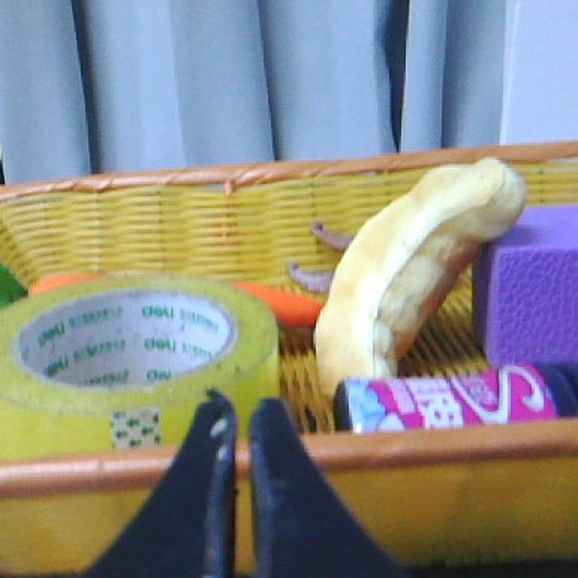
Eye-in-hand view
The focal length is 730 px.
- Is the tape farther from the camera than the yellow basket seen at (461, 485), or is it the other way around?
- The tape
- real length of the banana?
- 11.4 centimetres
